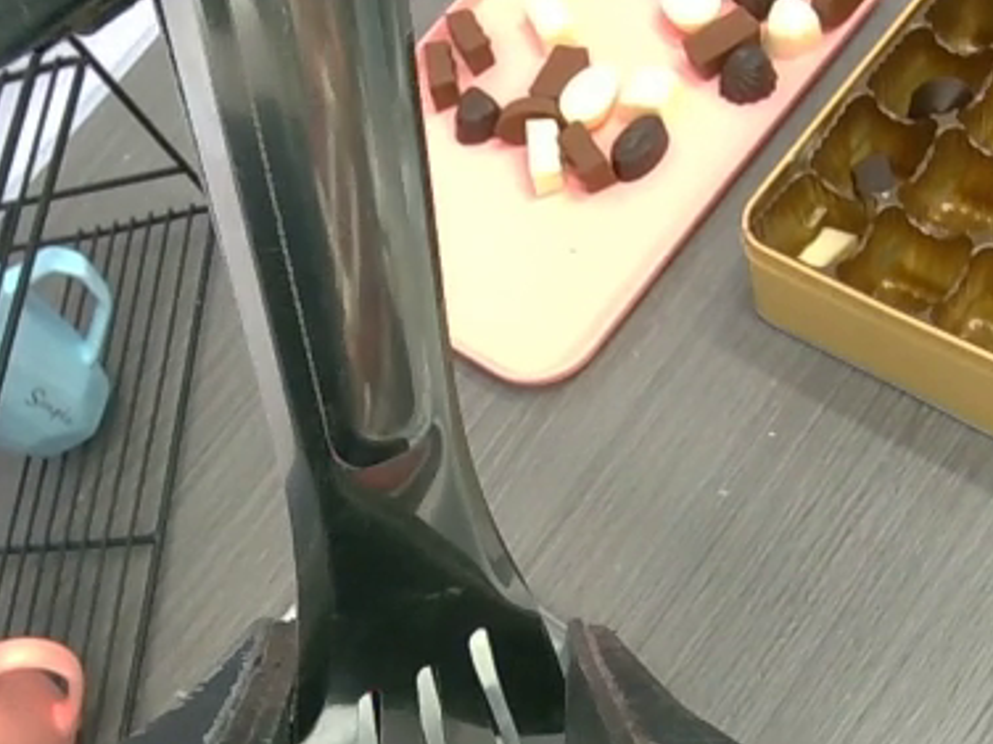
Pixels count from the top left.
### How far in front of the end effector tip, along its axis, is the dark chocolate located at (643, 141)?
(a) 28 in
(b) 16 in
(b) 16 in

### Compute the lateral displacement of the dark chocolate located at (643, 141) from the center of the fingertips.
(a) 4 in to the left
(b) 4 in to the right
(b) 4 in to the right

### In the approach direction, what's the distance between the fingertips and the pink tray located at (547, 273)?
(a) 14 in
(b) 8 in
(a) 14 in

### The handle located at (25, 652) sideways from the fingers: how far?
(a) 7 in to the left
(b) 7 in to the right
(a) 7 in to the left

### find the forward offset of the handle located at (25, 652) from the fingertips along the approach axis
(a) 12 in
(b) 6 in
(b) 6 in

